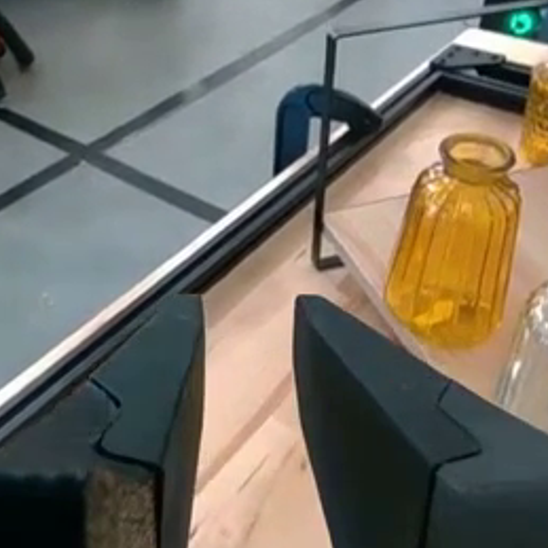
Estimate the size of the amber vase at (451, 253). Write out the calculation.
Actual size ≈ 12.0 cm
Opposite edges: (436, 346), (473, 133)
Size in the image = √((473 − 436)² + (346 − 133)²) = 216 px
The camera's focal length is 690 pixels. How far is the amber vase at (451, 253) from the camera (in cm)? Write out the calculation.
Distance from the camera = focal length × actual size / size in the image = 690 × 12.0 / 216 = 38.3 cm
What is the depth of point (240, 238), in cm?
52.1
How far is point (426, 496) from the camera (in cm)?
6.1
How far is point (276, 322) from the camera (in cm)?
46.5
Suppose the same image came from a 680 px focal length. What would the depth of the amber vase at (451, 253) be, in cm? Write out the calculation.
Distance from the camera = focal length × actual size / size in the image = 680 × 12.0 / 216 = 37.8 cm
